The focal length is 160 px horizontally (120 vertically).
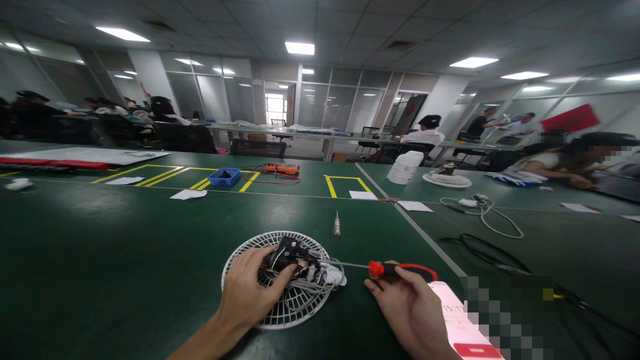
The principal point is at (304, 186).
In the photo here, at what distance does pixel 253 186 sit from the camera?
0.704 m

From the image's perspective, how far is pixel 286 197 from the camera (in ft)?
2.053

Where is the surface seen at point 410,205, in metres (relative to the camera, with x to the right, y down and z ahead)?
(0.426, 0.104, 0.637)

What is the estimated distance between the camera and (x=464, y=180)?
85.7 cm

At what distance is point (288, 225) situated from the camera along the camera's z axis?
18.37 inches

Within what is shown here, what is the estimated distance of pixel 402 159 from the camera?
81.2 cm

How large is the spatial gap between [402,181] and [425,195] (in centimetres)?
13.3

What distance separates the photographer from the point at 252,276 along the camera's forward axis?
22.7cm

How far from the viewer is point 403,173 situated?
31.96 inches

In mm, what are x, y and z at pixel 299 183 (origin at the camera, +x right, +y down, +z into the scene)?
(-24, -21, 781)

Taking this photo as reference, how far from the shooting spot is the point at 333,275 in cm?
26.6

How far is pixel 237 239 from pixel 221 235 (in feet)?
0.161

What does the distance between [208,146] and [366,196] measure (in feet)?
6.217

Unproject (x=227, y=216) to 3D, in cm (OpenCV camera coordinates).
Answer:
(-24.0, 12.7, 49.1)

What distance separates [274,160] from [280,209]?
2.615 ft

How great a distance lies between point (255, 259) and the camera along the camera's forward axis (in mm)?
243
